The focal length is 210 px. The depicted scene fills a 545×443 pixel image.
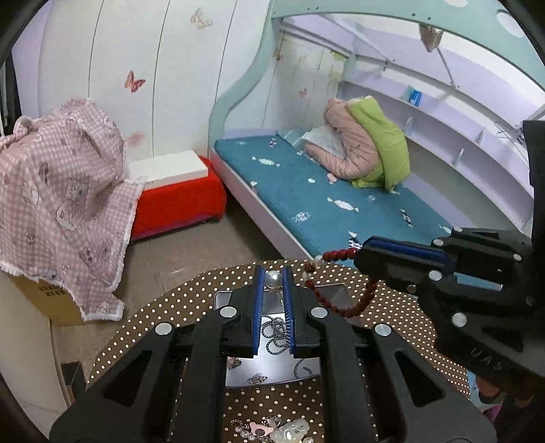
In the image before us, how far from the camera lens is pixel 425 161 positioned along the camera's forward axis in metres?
1.22

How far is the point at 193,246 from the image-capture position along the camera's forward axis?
1.17 m

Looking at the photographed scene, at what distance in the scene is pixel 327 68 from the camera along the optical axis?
1369 mm

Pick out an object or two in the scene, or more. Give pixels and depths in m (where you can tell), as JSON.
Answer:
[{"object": "pearl", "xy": [273, 278], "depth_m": 0.129}, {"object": "tray", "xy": [273, 370], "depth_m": 0.190}, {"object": "dotted bench", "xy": [164, 317], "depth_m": 0.210}, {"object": "chain", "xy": [277, 330]}]

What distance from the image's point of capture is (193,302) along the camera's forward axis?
23.7cm

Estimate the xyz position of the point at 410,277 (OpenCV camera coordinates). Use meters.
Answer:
(0.068, 0.029, 0.084)

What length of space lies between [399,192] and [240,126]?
123.4 centimetres

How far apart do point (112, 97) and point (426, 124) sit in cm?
200.9

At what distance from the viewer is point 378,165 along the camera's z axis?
3.634 feet

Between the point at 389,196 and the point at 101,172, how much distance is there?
1589mm

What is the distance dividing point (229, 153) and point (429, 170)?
1.44 m

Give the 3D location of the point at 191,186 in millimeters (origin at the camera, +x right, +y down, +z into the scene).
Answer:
(-432, -177, 1052)

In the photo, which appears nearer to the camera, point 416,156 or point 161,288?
point 161,288

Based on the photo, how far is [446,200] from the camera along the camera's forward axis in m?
1.16

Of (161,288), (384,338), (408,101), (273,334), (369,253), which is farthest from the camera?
(408,101)

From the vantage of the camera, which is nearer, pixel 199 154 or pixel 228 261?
pixel 228 261

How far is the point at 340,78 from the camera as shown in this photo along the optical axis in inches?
59.31

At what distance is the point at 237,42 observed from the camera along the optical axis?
92.3cm
